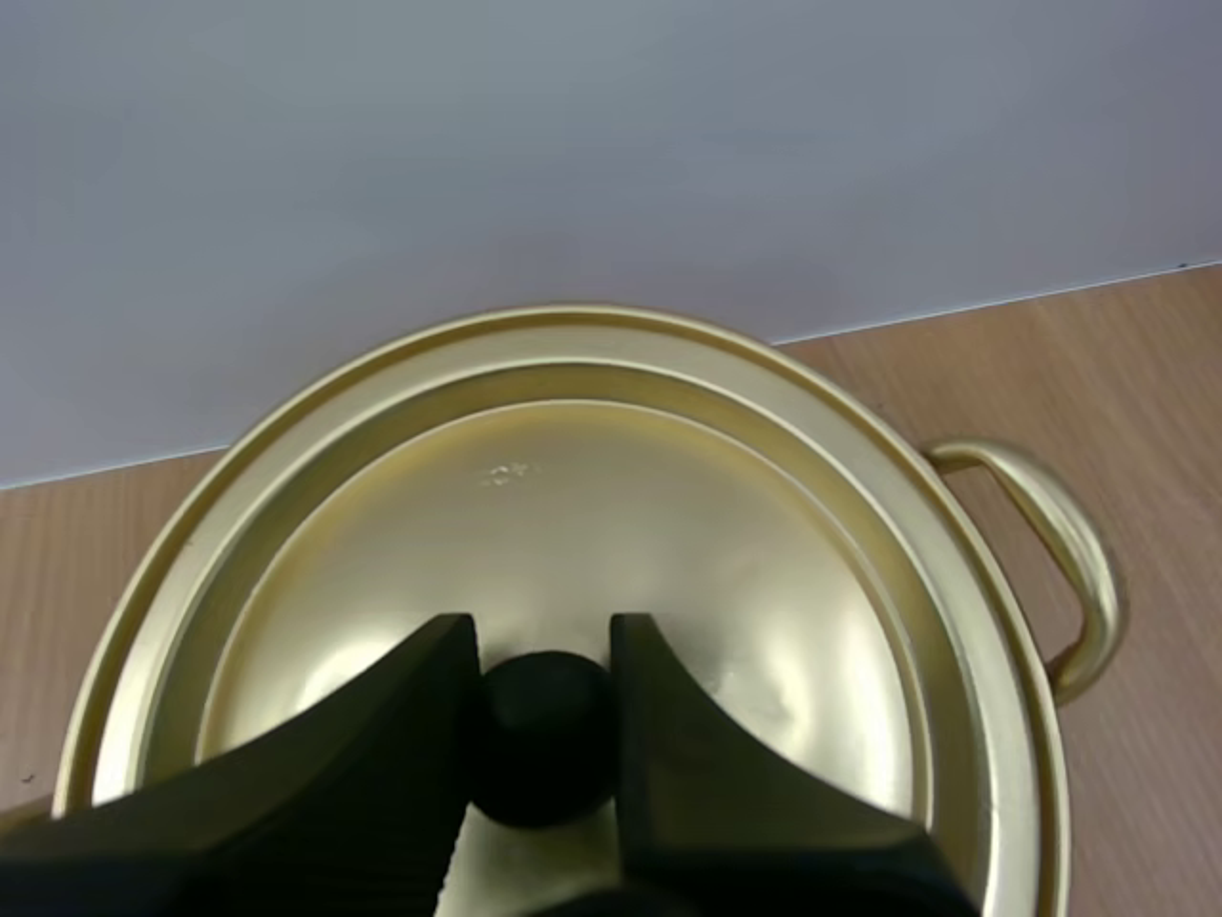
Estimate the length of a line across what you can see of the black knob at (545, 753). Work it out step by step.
Physical size ~ 2.6 cm
Opposite edges: (545, 652), (545, 826)
Size in the image = 826 - 652 = 174 px
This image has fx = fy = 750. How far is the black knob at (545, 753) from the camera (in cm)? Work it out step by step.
Distance from the camera = focal length * physical size / size in the image = 750 * 2.6 / 174 = 11.2 cm
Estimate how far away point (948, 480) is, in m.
0.23
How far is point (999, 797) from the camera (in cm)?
12.7
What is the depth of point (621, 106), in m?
0.15
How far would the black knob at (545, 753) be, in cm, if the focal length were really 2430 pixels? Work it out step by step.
Distance from the camera = focal length * physical size / size in the image = 2430 * 2.6 / 174 = 36.3 cm
